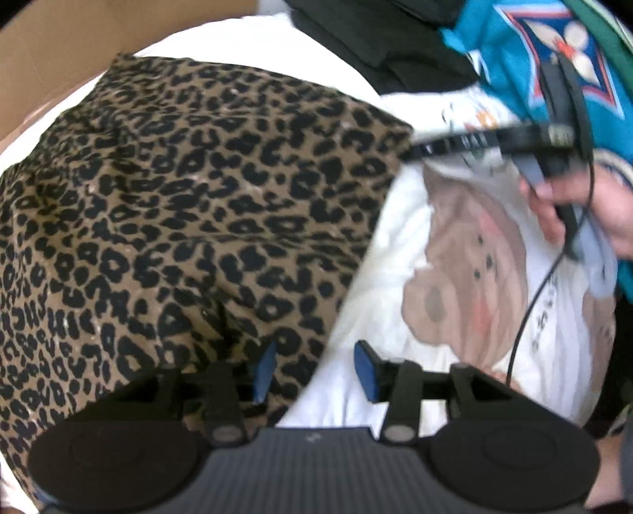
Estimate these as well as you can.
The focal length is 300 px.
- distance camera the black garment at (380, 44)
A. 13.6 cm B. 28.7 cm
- B. 28.7 cm
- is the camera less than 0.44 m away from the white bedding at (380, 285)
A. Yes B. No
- A. Yes
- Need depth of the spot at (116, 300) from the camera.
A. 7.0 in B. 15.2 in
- A. 7.0 in
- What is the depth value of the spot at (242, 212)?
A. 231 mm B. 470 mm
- A. 231 mm
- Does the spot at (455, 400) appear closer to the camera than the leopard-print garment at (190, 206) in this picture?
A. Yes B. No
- A. Yes
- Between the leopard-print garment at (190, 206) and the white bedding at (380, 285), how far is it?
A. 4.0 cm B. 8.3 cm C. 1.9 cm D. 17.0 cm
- D. 17.0 cm
